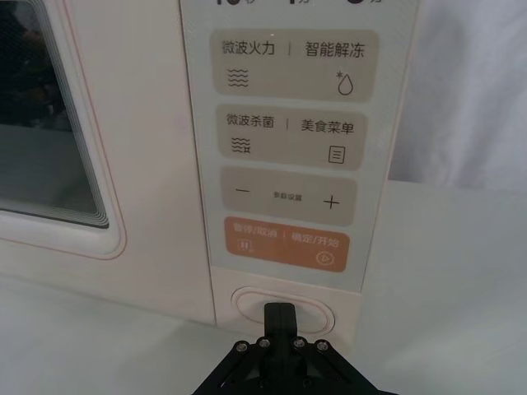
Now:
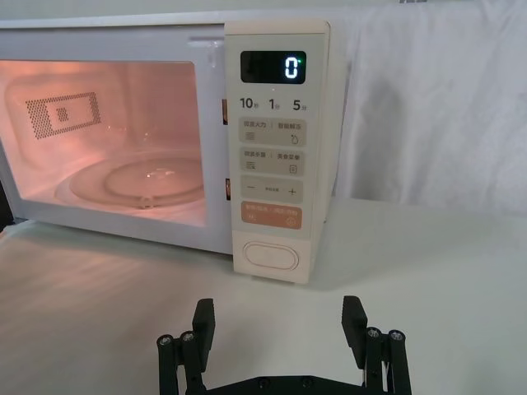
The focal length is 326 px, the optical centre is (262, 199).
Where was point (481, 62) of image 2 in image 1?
out of view
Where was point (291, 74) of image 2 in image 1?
out of view
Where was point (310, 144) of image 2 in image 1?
[382, 96]
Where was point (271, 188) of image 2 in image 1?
[286, 195]
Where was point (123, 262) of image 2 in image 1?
[40, 302]
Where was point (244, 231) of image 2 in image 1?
[233, 269]
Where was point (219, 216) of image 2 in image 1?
[185, 242]
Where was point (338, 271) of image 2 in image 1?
[390, 314]
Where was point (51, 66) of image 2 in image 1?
out of view
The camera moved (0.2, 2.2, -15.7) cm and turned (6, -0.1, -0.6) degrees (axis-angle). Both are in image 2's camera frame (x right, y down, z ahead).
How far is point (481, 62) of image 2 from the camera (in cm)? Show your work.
In image 1: out of view, so can't triangulate
Estimated depth ≈ 49.8 cm
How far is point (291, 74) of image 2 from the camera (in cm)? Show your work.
In image 1: out of view, so can't triangulate
Estimated depth ≈ 25.2 cm
